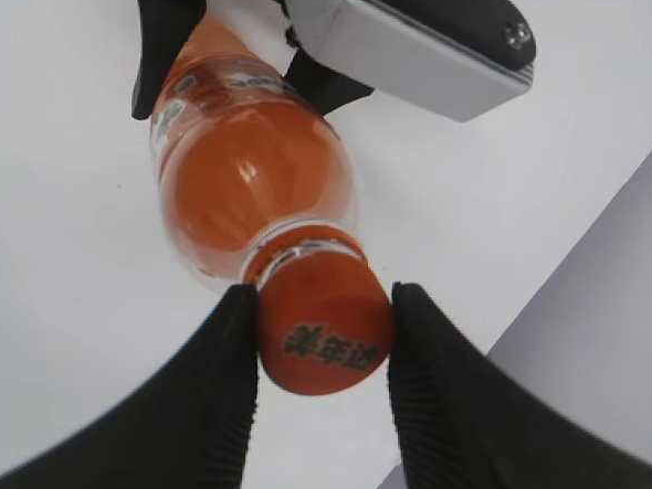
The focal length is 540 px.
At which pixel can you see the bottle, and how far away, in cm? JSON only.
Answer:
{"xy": [246, 181], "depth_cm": 14.0}

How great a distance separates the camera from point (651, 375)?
20.99 inches

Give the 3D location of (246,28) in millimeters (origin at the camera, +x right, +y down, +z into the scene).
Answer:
(-45, -124, 307)

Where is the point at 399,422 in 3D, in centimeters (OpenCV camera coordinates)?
(1.5, 3.5, 11.0)

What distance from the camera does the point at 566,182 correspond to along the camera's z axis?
0.448m

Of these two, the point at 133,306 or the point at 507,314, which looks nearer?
the point at 133,306

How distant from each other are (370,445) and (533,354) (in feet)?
0.821

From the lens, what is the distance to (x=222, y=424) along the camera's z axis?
0.083 metres

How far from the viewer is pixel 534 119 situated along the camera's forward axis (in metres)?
0.408

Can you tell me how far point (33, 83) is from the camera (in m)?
0.281

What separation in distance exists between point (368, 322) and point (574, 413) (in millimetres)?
569

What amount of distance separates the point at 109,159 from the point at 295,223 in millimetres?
217

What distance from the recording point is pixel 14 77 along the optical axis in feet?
0.908

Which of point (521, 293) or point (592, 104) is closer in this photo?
point (592, 104)

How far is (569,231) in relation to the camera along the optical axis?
18.52 inches

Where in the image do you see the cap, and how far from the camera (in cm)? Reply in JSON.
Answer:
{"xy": [324, 336], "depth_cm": 10.9}

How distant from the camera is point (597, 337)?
0.571m

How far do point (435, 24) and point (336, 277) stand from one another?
0.231ft

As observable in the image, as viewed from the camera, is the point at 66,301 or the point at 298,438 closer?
the point at 66,301
